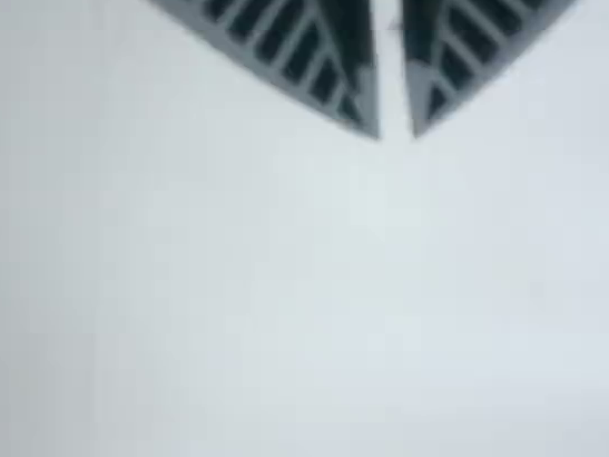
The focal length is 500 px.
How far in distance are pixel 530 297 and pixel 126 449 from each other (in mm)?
274

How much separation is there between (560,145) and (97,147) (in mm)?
321

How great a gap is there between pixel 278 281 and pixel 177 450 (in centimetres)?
12.4

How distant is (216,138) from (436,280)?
7.08 inches

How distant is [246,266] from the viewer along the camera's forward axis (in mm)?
340

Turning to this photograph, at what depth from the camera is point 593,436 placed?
12.02 inches

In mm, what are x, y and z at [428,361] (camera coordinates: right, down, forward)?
(77, 83, 321)

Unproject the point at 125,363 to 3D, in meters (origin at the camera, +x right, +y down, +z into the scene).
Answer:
(-0.119, 0.090, 0.335)

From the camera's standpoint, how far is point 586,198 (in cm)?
33.0

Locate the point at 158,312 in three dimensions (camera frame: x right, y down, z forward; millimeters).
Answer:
(-98, 57, 339)

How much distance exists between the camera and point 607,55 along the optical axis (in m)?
0.34

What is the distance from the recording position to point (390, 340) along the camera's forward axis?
0.33 meters

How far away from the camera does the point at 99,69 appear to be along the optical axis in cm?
37.7

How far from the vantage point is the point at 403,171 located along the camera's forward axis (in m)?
0.34

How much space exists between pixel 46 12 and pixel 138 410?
309 mm

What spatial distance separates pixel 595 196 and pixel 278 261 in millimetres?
207

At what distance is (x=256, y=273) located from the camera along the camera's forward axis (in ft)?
1.11

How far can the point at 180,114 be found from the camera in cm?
36.5
